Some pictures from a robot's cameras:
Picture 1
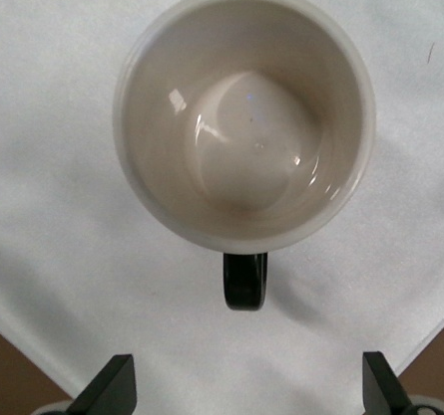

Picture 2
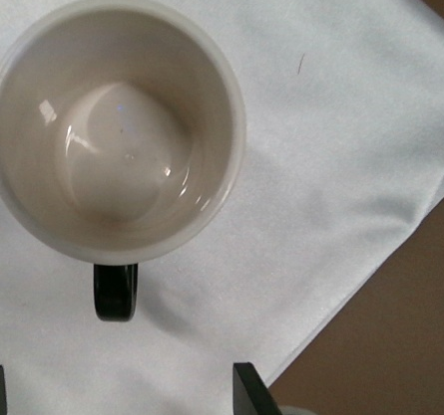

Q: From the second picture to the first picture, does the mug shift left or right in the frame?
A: Right
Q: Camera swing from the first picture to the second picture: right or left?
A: Right
